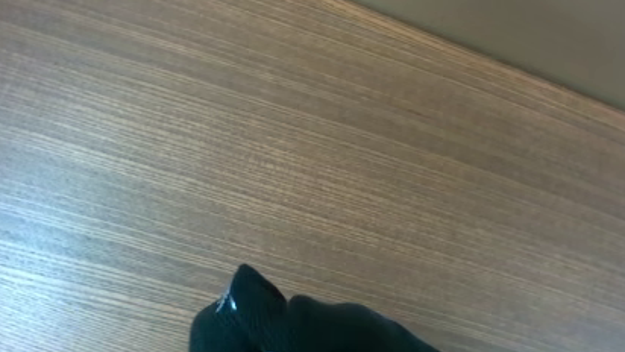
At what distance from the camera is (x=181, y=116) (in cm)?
34.3

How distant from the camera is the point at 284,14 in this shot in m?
0.385

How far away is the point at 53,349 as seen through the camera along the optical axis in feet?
0.925

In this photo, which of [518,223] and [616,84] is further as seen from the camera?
[616,84]

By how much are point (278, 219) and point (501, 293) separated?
16.6 cm

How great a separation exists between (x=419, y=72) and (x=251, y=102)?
0.137 m

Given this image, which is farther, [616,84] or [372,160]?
[616,84]

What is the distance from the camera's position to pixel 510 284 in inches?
13.86

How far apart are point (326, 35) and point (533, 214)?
0.682 ft

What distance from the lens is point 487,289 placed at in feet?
1.141

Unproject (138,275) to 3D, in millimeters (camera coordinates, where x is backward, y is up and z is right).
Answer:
(-305, -62, -109)

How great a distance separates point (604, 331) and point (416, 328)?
144 millimetres

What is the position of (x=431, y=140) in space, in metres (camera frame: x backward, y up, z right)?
(-0.376, 0.027, 0.090)

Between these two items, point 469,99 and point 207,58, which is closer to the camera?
point 207,58

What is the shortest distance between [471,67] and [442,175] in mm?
99

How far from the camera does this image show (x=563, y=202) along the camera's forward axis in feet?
1.252

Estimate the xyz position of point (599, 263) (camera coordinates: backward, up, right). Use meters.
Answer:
(-0.372, -0.065, 0.215)

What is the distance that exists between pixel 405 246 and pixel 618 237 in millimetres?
174

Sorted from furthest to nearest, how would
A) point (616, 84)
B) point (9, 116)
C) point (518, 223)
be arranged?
point (616, 84) > point (518, 223) > point (9, 116)

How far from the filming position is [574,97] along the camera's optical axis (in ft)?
1.359

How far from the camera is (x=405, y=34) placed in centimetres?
40.1

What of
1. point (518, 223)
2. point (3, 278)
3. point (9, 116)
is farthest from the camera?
point (518, 223)

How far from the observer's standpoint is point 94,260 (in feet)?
0.991
